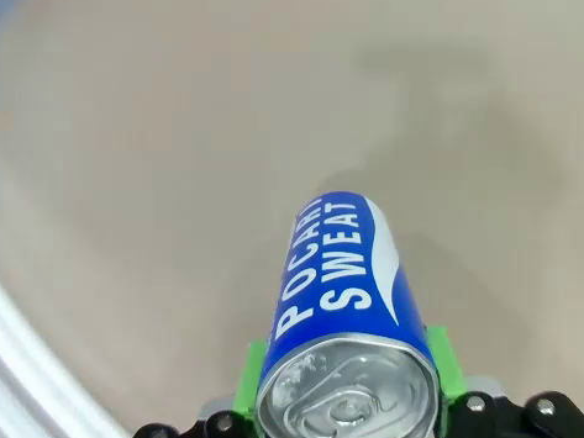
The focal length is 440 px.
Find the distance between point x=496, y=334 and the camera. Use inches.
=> 10.8 inches.
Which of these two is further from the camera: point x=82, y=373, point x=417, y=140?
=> Point x=82, y=373.
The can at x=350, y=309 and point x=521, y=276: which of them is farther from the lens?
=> Point x=521, y=276.
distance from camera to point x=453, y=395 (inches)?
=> 4.1 inches.
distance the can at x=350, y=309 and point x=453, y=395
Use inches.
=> 1.5 inches.
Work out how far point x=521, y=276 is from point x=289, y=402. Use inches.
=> 8.5 inches.
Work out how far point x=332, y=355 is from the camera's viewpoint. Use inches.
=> 4.4 inches.
